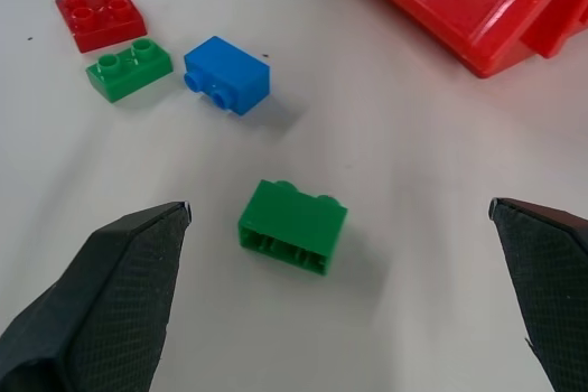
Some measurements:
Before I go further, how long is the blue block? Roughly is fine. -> Judging from the image, the blue block is about 39 millimeters long.
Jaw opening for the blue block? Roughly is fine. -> The real-world width of the blue block is close to 26 millimeters.
